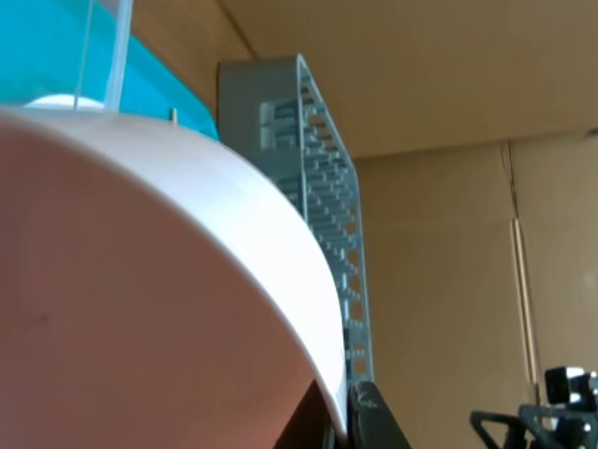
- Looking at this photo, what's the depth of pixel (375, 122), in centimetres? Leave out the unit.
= 98.3
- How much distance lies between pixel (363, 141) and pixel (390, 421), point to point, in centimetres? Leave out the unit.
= 103.4
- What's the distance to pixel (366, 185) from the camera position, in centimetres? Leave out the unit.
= 121.3
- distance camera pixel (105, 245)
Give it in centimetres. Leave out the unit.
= 12.7
